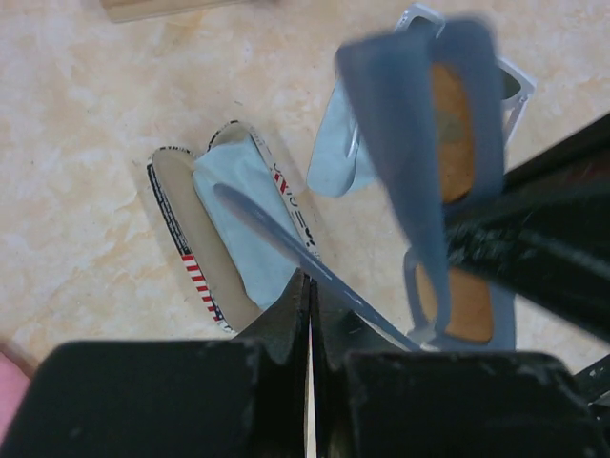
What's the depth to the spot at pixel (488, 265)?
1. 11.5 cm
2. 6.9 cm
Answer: 1. 11.5 cm
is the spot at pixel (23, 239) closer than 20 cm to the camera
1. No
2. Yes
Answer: 1. No
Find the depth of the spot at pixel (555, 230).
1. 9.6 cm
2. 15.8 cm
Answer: 1. 9.6 cm
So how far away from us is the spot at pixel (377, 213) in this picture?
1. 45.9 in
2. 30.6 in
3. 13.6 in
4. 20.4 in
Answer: 3. 13.6 in
